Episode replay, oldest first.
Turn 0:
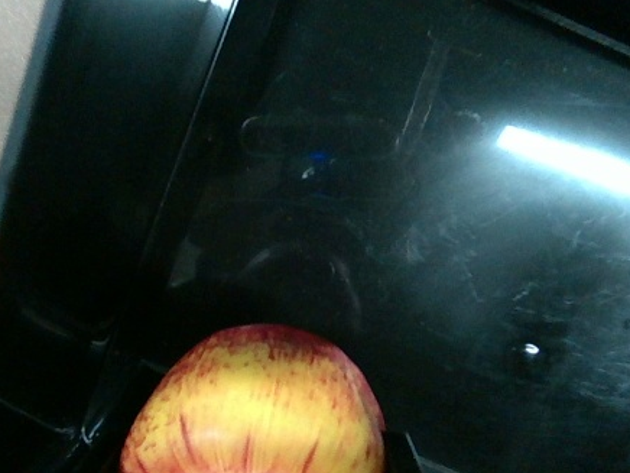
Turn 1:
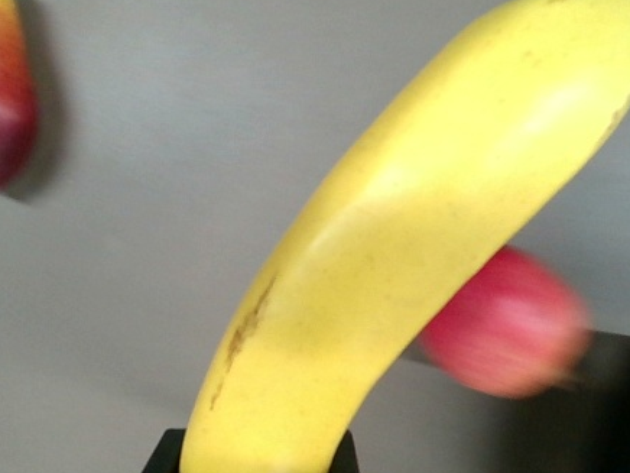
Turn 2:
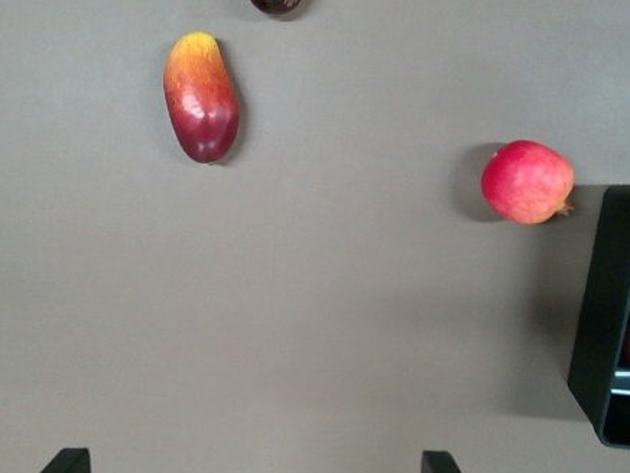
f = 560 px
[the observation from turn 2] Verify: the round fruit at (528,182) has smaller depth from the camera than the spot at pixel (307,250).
Yes
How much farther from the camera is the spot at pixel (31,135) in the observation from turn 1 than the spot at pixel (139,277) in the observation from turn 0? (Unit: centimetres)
12
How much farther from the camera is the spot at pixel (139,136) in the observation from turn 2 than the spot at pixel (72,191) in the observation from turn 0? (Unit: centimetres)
45
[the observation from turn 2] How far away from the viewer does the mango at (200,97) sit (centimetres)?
53
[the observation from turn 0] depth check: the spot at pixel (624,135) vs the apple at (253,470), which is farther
spot at pixel (624,135)
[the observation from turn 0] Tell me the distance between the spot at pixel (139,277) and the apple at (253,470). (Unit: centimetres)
10
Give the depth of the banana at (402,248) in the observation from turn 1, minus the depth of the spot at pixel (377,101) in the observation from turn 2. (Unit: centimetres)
-46
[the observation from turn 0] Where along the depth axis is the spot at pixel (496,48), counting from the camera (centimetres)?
19
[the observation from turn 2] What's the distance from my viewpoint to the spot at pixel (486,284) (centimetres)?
59
